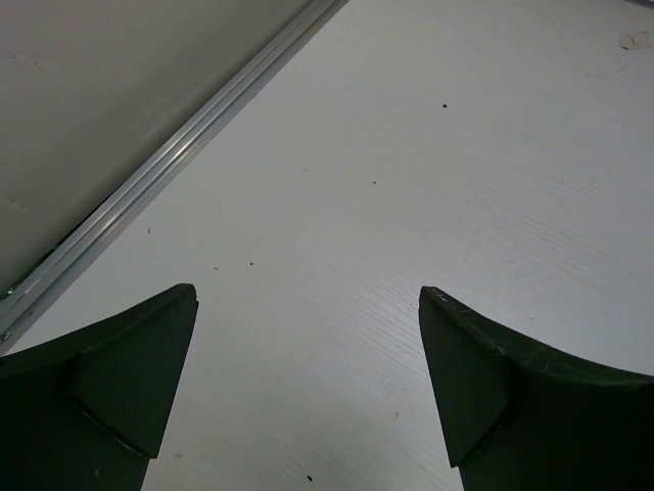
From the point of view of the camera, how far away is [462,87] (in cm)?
36.4

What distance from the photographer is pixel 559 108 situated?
346 mm

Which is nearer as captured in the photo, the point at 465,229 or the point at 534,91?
the point at 465,229

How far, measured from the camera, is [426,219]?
0.313 metres

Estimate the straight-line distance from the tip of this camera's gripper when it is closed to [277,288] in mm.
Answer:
153

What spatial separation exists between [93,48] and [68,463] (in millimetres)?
334

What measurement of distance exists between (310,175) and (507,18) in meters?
0.263

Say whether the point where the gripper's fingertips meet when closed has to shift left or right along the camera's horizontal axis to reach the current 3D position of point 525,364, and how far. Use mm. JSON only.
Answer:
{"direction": "right", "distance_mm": 44}

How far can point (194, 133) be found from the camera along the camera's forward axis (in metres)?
0.383

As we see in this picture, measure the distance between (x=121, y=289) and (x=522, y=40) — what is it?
42.6 centimetres

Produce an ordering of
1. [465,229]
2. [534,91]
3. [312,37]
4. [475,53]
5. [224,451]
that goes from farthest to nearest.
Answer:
[312,37]
[475,53]
[534,91]
[465,229]
[224,451]

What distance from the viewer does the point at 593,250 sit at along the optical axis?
29.3 centimetres

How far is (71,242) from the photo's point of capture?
0.365 m

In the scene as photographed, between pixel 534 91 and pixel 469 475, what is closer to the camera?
pixel 469 475

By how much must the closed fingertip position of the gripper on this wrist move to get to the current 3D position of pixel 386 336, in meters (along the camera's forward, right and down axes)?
(0.130, 0.052, 0.043)

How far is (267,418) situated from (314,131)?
23.8 centimetres

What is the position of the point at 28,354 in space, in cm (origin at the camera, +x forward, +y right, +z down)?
(8.4, -6.2, 2.2)

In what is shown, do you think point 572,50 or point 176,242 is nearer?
point 176,242

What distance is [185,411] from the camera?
0.268 metres

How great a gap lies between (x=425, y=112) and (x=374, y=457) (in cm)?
28.1

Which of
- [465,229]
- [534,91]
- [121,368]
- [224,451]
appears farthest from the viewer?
[534,91]

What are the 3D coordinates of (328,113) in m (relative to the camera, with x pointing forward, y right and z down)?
(0.364, 0.008, -0.124)

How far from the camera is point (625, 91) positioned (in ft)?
1.144

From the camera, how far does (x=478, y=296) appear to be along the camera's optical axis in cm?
28.6

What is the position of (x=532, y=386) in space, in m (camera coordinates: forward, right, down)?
(0.068, 0.036, 0.023)

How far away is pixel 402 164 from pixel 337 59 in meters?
0.136

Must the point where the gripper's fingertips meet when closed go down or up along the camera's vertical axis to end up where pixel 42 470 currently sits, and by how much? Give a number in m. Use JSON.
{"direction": "down", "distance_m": 0.024}
